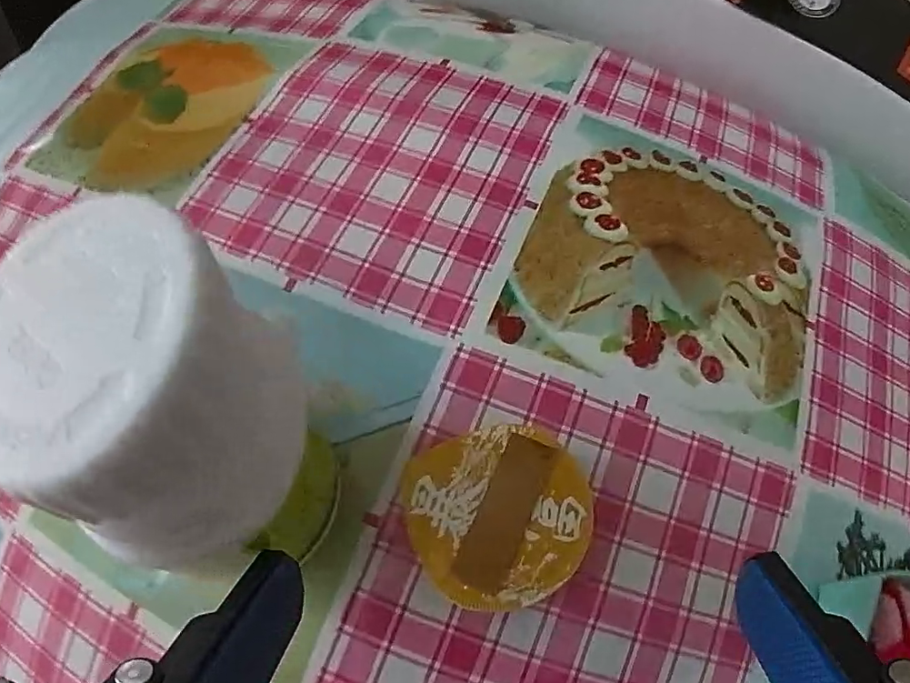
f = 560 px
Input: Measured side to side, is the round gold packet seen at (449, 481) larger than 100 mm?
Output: no
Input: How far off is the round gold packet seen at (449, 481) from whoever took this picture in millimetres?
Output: roughly 143 mm
